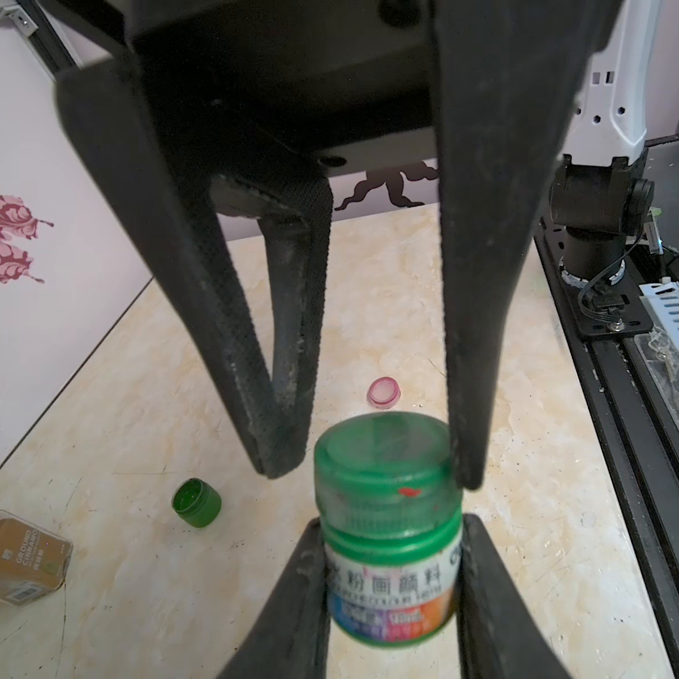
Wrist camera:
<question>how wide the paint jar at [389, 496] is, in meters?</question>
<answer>0.029 m</answer>
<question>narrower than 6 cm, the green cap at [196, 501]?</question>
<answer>yes</answer>
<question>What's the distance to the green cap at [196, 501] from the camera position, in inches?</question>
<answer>It's about 13.6 in away.</answer>
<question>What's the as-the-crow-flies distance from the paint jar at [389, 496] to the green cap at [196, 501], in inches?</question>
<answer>Around 13.6 in, point to point.</answer>
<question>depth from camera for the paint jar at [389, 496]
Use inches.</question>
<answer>I'd say 2.9 in.</answer>
